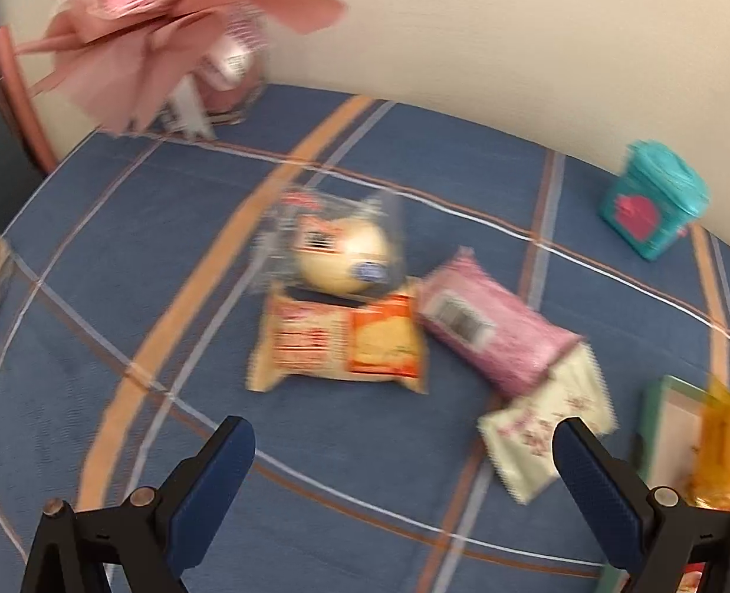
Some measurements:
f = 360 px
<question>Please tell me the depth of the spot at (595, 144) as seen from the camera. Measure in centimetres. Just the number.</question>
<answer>33.7</answer>
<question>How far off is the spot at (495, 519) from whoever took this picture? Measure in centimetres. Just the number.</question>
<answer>17.0</answer>
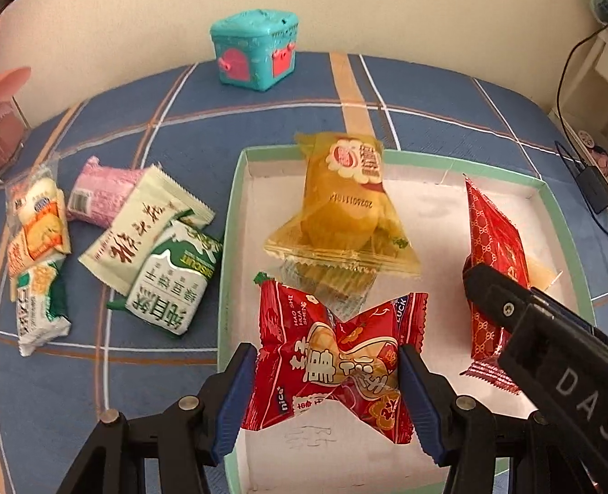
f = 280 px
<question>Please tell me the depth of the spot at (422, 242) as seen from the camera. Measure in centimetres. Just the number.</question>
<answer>19.4</answer>
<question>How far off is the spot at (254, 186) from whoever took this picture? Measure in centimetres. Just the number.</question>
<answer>21.0</answer>
